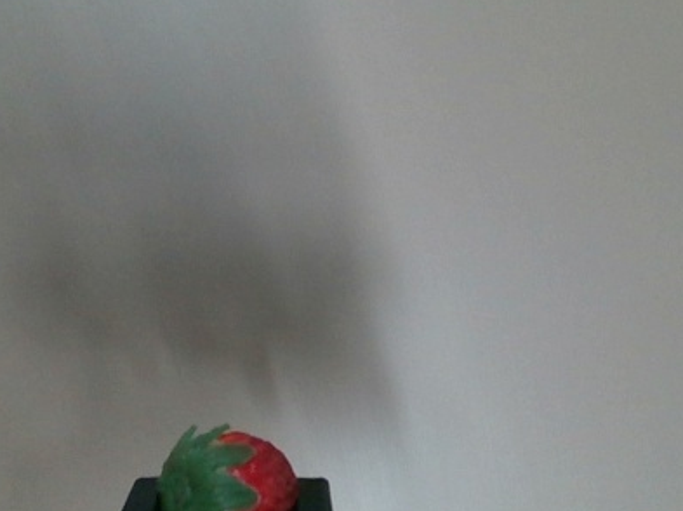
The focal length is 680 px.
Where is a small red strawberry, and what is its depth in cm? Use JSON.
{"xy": [225, 484], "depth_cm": 13.6}
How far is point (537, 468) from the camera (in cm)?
21.9
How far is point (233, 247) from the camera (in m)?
0.22
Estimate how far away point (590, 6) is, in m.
0.23
